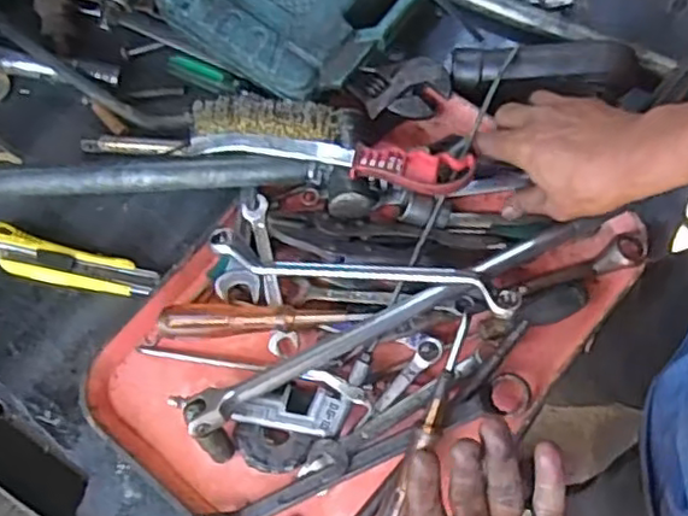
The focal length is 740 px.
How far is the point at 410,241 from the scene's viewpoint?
1.968 ft

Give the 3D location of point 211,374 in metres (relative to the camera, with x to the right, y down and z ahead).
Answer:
(-0.108, 0.094, 0.594)

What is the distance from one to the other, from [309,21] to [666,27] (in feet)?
1.08

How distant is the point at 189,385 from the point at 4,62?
34.2cm

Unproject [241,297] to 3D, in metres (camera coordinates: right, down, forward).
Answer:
(-0.085, 0.033, 0.609)

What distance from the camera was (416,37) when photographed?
2.249 feet

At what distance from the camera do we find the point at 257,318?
58.0cm

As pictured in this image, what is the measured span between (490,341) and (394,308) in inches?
3.19

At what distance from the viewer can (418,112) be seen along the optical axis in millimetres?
639

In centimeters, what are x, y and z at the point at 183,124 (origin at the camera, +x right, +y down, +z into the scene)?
(-14.1, -11.7, 65.2)

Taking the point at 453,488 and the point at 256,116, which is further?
the point at 256,116

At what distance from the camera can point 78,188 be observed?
59.3cm

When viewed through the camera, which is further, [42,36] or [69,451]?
[42,36]

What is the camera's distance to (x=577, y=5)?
693mm

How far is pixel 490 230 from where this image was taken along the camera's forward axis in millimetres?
615

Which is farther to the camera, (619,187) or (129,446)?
(129,446)

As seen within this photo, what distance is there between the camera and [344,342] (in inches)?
21.74

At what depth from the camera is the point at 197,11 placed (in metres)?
0.62

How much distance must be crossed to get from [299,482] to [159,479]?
0.11 m

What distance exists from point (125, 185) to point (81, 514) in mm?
260

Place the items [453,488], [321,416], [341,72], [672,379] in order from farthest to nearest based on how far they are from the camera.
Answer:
[341,72] > [321,416] > [672,379] > [453,488]

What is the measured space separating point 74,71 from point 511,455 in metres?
0.51

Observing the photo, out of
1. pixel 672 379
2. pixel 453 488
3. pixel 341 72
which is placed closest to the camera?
pixel 453 488
